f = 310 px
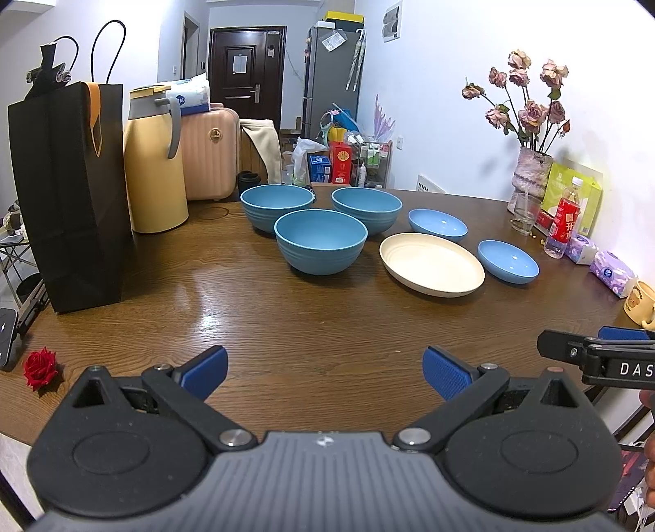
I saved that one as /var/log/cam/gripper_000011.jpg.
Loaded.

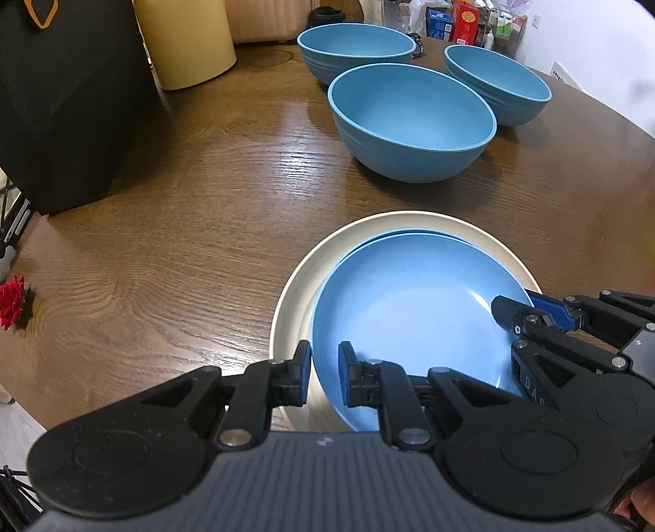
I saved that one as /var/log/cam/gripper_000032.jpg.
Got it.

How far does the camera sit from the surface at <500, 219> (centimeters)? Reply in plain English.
It's roughly 24.1 centimetres from the lens.
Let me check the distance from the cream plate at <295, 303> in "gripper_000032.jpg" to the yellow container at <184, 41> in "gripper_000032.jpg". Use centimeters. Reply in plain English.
Somewhere around 41.9 centimetres.
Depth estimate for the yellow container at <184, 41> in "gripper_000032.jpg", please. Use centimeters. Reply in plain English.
Somewhere near 31.3 centimetres.
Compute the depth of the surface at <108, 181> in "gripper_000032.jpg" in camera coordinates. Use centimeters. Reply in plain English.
That's 29.0 centimetres.
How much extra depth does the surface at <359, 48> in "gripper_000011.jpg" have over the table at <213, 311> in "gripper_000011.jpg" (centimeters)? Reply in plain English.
Just about 210.5 centimetres.
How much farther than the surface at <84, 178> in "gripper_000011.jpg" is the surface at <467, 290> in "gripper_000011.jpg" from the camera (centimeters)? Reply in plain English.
Looks like 14.4 centimetres.
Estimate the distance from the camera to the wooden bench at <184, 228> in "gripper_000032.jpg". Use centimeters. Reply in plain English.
25.0 centimetres or so.
